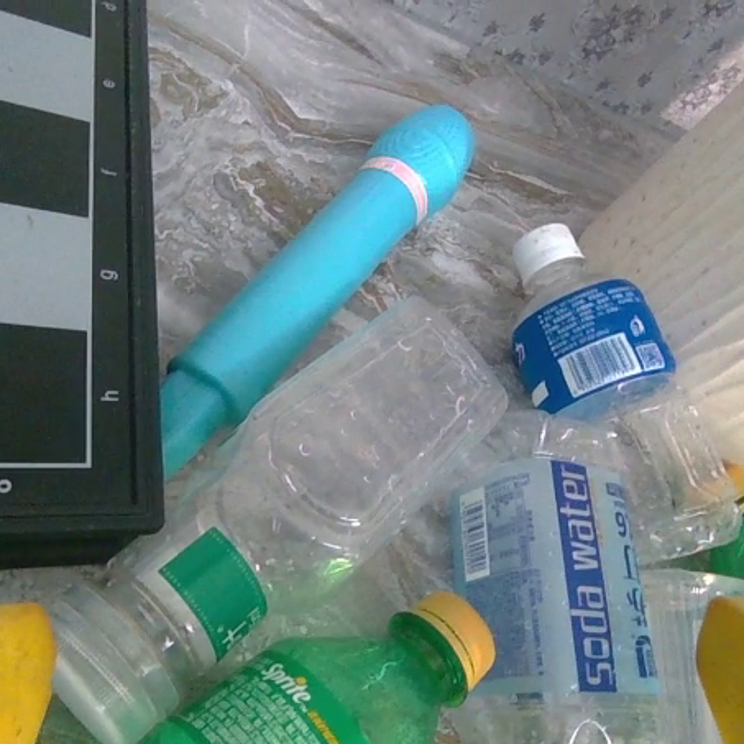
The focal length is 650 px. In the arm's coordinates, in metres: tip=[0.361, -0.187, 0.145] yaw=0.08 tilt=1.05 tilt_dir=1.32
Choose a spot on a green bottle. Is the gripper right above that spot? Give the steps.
Green bottle: at (324, 713)
Going straight down, the gripper lands at: (198, 688)
Error right in the picture ~ 0.026 m
Error up in the picture ~ -0.006 m
Picture right, in the arm's axes = (cos(yaw), sin(yaw)) = (cos(0.08), sin(0.08)) = (0.997, 0.080)
Picture up, in the arm's axes = (-sin(yaw), cos(yaw)) = (-0.080, 0.997)
Move = error right * picture right + error up * picture up = 0.026 * (0.997, 0.080) + (-0.006) * (-0.080, 0.997) = (0.026, -0.004) m
Target = tip + move = (0.361, -0.187) + (0.026, -0.004) = (0.387, -0.191) m
Distance to move = sqrt(0.026**2 + (-0.004)**2) = 0.026 m
Lined up (within 0.02 m)? 0.026 >= 0.02, so no
